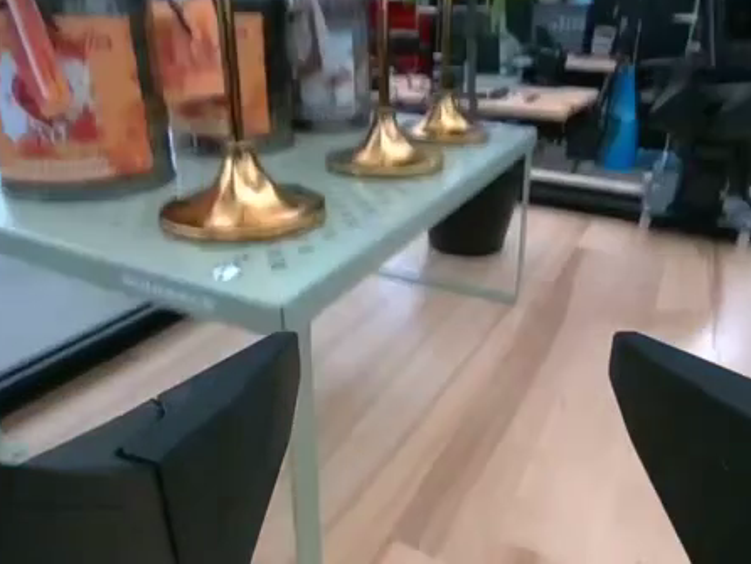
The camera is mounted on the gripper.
> For a student exercise: find the displacement, in the gripper frame, from the fingertips to the candle stick holder at column 250, row 209. I need it in mm.
left 71 mm, up 5 mm, forward 105 mm
